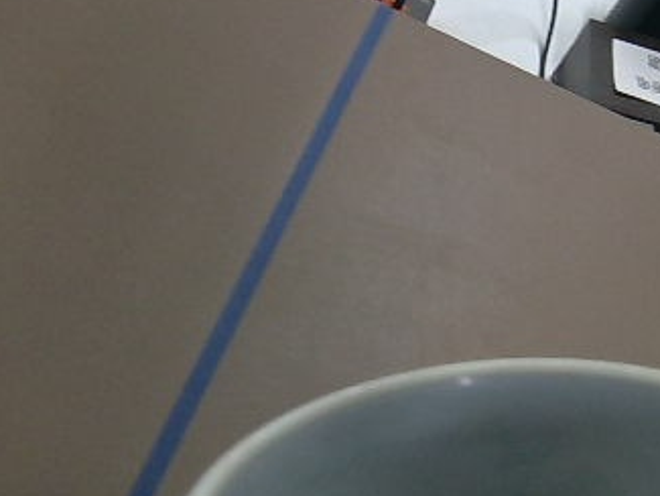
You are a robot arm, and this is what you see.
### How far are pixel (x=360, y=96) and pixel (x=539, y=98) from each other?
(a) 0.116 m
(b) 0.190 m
a

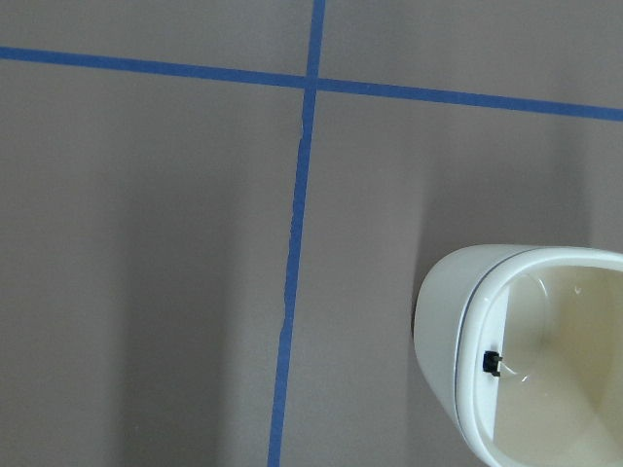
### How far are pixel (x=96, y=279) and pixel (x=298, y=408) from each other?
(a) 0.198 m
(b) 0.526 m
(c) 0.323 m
a

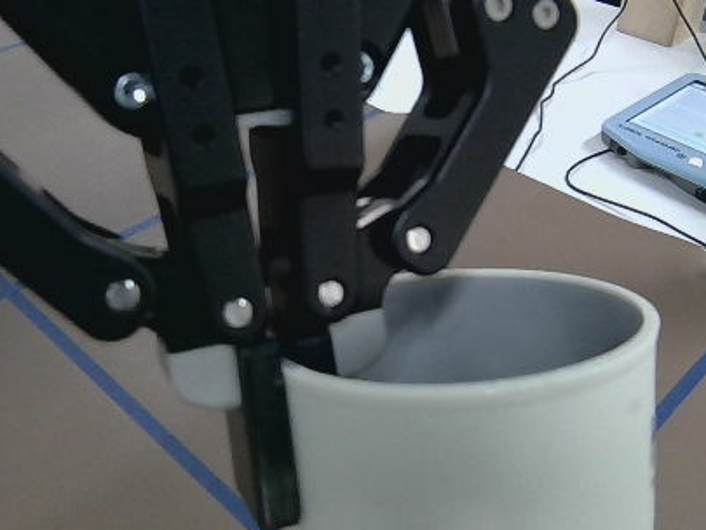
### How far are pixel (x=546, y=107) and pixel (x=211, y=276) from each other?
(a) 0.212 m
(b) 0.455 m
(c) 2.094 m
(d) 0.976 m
d

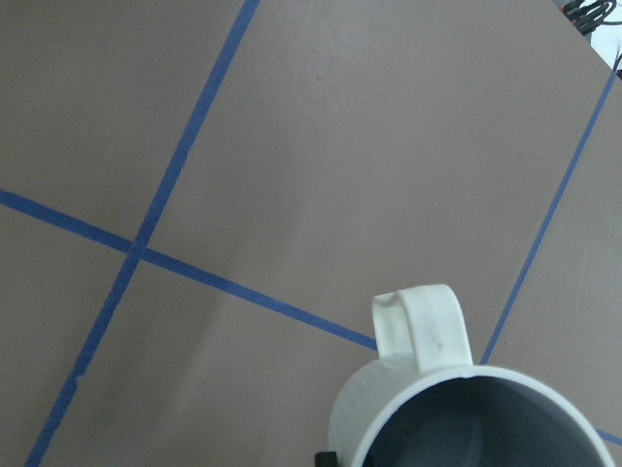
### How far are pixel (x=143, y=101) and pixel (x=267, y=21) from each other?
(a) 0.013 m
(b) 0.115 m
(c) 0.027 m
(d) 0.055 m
b

